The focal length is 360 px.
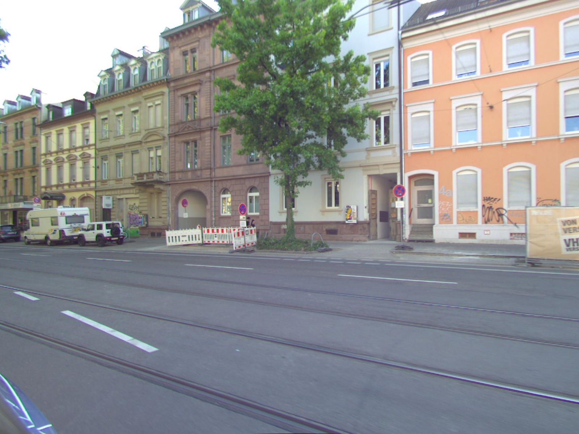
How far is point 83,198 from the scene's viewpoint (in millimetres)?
37165

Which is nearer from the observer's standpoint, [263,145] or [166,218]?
[263,145]

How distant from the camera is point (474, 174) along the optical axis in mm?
18206

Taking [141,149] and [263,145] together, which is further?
[141,149]

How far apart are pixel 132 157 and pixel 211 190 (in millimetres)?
10233

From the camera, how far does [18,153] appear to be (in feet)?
146

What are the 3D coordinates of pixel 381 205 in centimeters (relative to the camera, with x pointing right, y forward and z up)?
(602, 2337, 72)

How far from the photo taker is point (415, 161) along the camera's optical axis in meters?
19.6

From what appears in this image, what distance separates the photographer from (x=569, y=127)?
1629 centimetres

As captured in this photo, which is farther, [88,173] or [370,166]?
[88,173]

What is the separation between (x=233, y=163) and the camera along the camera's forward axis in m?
26.6

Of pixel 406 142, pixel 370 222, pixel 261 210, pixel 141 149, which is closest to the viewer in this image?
pixel 406 142

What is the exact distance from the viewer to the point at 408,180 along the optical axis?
20.2 meters

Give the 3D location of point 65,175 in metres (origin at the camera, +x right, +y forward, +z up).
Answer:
(-23.57, 38.94, 4.24)

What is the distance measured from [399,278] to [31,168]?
47.4 metres

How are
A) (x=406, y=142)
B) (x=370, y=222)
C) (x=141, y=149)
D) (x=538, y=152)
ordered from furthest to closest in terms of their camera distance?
(x=141, y=149) > (x=370, y=222) > (x=406, y=142) > (x=538, y=152)

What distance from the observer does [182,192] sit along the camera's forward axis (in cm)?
2941

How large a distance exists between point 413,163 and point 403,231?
12.0ft

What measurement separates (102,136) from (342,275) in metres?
33.5

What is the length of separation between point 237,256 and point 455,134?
41.8 feet

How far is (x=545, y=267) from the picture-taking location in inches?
448

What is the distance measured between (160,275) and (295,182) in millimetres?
9020

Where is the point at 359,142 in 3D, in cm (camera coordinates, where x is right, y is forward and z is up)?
(364, 1850, 374)
